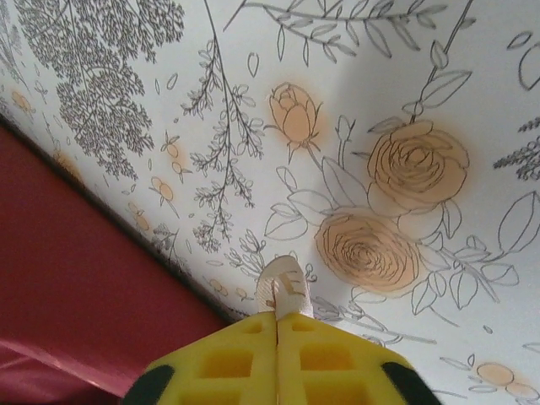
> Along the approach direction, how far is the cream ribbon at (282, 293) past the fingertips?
approx. 0.8 cm
